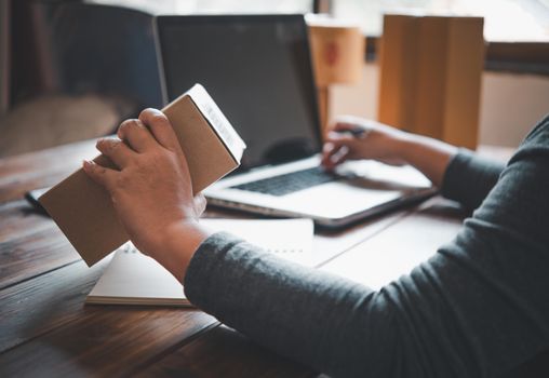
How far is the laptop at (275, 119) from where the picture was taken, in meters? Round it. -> Approximately 1.32 m.
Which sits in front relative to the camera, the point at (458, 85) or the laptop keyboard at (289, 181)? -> The laptop keyboard at (289, 181).
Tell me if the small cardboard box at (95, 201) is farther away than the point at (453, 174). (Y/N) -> N.
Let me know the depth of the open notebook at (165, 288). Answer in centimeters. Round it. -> Approximately 87 cm.
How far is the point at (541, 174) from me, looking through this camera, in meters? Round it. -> Approximately 0.74 m.
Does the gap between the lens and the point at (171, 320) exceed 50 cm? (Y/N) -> Y.
